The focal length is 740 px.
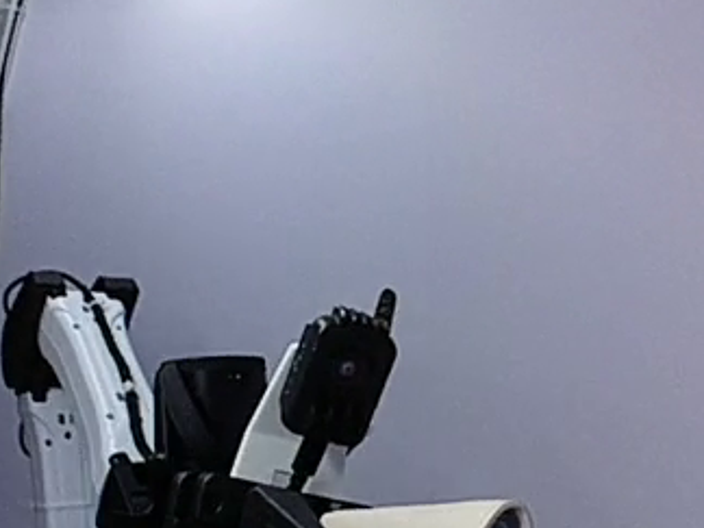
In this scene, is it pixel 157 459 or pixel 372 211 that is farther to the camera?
pixel 372 211

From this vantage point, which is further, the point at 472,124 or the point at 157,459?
the point at 472,124

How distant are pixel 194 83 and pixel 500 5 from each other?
1.048 ft

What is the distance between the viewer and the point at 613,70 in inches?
28.11

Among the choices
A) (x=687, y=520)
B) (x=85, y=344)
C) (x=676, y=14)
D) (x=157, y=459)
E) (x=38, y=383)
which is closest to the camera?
(x=157, y=459)

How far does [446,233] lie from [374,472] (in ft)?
0.871

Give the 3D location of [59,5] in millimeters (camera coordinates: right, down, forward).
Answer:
(-318, -277, 726)

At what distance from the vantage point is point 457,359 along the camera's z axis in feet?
2.482

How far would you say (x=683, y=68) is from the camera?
71.0 cm

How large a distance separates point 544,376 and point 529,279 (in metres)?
0.106

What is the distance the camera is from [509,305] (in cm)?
74.8

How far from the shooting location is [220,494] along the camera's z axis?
0.272 metres

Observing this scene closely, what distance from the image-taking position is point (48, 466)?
0.552m

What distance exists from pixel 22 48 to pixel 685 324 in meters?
0.779

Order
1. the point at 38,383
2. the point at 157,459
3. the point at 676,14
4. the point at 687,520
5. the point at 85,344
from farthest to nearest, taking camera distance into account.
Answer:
the point at 687,520 > the point at 676,14 > the point at 38,383 > the point at 85,344 > the point at 157,459

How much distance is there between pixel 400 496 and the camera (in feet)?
2.541

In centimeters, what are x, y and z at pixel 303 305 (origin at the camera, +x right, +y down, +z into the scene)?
(-5.0, 4.2, 75.3)

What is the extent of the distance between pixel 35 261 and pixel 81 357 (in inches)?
12.20

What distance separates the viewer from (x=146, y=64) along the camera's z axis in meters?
0.730

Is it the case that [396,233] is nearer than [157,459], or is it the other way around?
[157,459]

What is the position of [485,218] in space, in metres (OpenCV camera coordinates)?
(0.134, -0.046, 0.738)

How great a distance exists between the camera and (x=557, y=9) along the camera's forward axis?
0.709 m

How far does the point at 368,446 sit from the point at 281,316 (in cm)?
16.6
